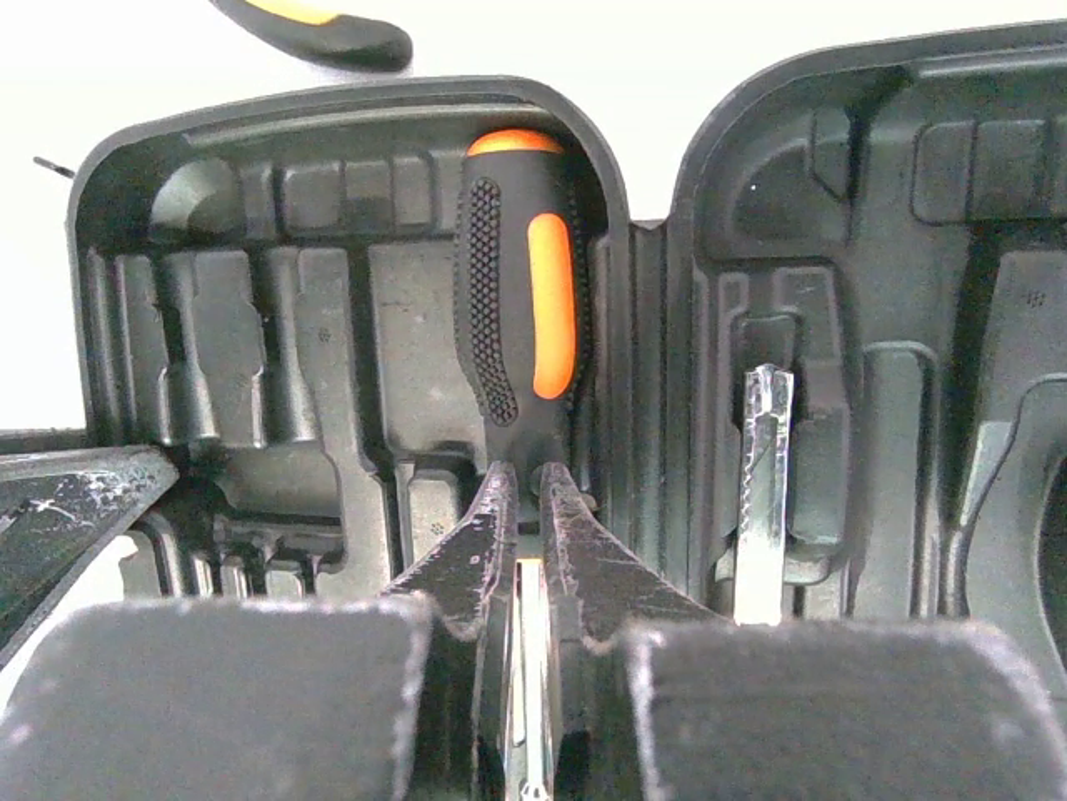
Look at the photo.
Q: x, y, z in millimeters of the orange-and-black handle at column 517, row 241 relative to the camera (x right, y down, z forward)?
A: (-4, -32, 130)
